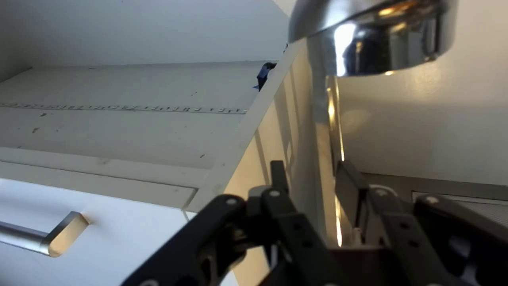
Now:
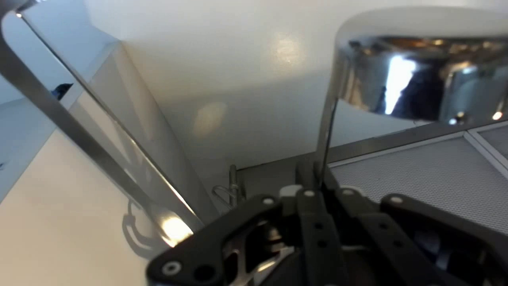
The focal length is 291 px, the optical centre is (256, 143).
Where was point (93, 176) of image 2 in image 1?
[280, 140]
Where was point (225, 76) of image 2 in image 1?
[381, 89]
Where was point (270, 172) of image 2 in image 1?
[385, 184]
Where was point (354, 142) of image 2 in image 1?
[482, 184]
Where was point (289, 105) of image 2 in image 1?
[430, 130]
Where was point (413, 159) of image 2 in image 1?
out of view
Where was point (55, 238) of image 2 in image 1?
[262, 176]
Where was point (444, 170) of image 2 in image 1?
out of view
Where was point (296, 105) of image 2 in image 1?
[437, 132]
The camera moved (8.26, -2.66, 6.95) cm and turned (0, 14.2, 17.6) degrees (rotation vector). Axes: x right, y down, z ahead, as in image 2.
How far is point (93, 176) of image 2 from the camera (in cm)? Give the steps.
Same point in image 1: (280, 140)
Lens distortion: small
Without the rotation = (280, 140) rotated by (0, -14.2, -17.6) degrees = (206, 144)
Shift in x = 206 - 93 = 113 px
Pixels from centre = 206 - 256 = -50 px
Depth = (focal length * move right - pixels from centre * move ahead) / shift = (291 * 8.26 - (-50) * 6.95) / 113 = (2403.66 - (-347.5)) / 113 = 2751.16 / 113 = 24.3 cm
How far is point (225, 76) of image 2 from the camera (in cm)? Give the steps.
Same point in image 1: (381, 89)
Lens distortion: small
Without the rotation = (381, 89) rotated by (0, -14.2, -17.6) degrees = (283, 70)
Shift in x = 283 - 225 = 58 px
Pixels from centre = 283 - 256 = 27 px
Depth = (focal length * move right - pixels from centre * move ahead) / shift = (291 * 8.26 - 27 * 6.95) / 58 = (2403.66 - 187.65) / 58 = 2216.01 / 58 = 38.2 cm
